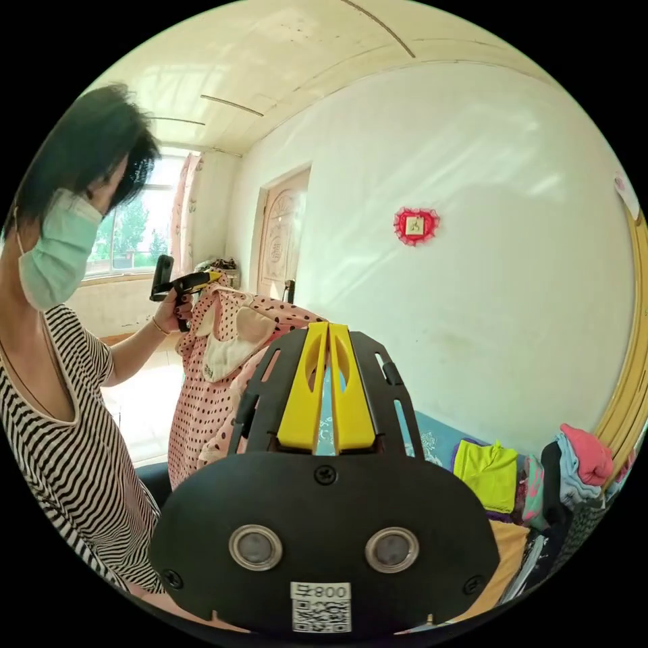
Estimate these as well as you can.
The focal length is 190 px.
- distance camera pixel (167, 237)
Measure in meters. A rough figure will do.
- approximately 2.4 m
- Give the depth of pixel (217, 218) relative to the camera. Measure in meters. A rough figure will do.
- approximately 2.9 m
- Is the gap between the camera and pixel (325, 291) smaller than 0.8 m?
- no
